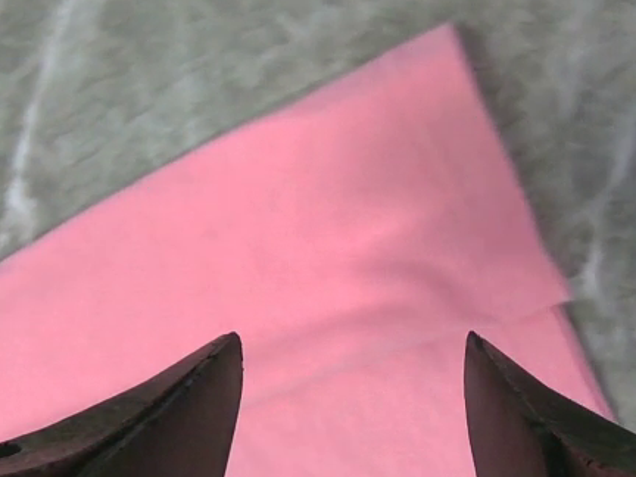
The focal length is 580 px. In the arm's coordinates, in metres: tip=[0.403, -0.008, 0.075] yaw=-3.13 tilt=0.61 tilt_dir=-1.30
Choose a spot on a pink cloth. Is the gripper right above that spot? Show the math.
Pink cloth: at (354, 230)
Going straight down, the gripper lands at: (389, 280)
Error right in the picture ≈ -0.013 m
Error up in the picture ≈ 0.018 m
Picture right, in the arm's axes = (cos(yaw), sin(yaw)) = (cos(-3.13), sin(-3.13)) = (-1.000, -0.012)
Picture up, in the arm's axes = (-sin(yaw), cos(yaw)) = (0.012, -1.000)
Move = error right × picture right + error up × picture up = -0.013 × (-1.000, -0.012) + 0.018 × (0.012, -1.000) = (0.013, -0.018) m
Target = tip + move = (0.403, -0.008) + (0.013, -0.018) = (0.416, -0.026) m
Distance to move = √(0.013² + (-0.018)²) = 0.022 m
Lined up (within 0.02 m)? 0.022 ≥ 0.02, so no
